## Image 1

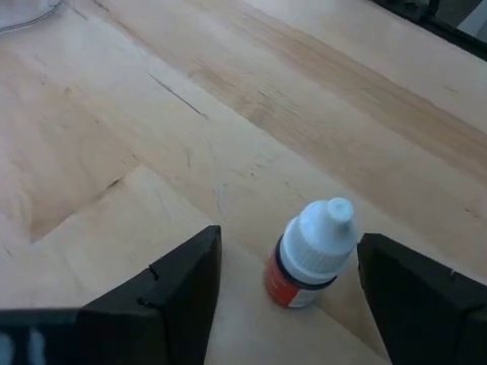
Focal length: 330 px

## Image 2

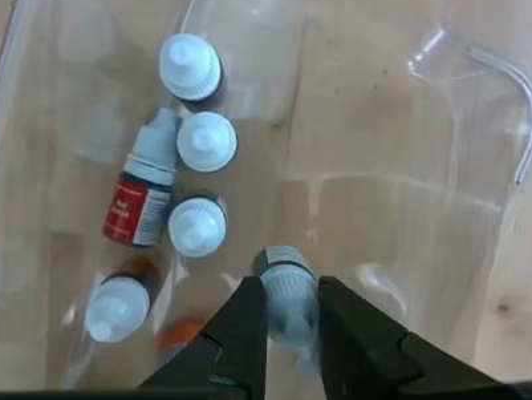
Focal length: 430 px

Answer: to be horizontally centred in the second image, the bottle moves right.
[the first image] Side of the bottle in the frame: right.
